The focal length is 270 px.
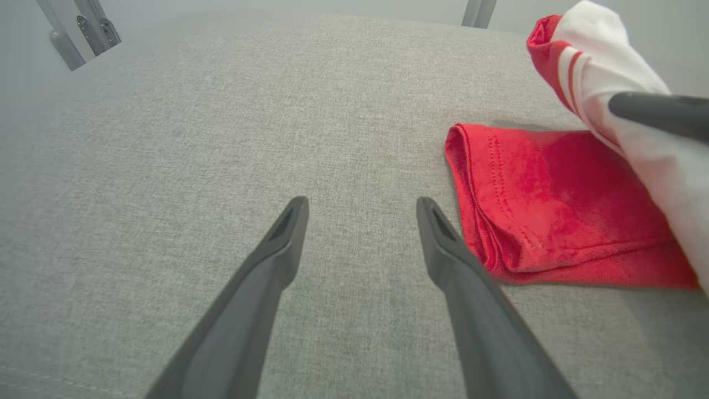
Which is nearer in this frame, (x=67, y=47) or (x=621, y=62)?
(x=621, y=62)

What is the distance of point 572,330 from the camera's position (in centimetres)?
12.8

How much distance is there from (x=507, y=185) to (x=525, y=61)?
21.7 centimetres

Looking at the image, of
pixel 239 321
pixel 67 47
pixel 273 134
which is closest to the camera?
pixel 239 321

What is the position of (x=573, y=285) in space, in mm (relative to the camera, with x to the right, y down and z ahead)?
(117, 52, 139)

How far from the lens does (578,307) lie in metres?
0.133

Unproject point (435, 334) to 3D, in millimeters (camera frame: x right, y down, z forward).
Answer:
(39, 70, 127)

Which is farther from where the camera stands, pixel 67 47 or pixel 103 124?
pixel 67 47

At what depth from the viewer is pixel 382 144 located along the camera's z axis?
0.625 ft

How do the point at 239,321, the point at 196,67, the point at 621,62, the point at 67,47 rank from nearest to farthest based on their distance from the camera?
the point at 239,321 → the point at 621,62 → the point at 196,67 → the point at 67,47

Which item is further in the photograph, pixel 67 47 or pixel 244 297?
pixel 67 47

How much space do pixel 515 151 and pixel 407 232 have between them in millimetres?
83

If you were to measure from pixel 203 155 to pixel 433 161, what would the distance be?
15.6 centimetres

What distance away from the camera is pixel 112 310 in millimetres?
127

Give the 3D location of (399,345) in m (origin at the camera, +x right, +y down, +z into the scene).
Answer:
(0.021, 0.074, 0.125)

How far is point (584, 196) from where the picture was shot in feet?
0.485

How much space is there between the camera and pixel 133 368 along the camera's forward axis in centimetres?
11.7

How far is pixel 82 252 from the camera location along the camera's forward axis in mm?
140

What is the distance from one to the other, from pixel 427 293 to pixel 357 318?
38 millimetres

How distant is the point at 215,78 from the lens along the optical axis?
23.9cm

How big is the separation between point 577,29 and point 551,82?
0.090 feet

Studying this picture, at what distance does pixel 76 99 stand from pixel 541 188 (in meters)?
0.366

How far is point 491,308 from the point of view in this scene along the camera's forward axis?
0.202ft
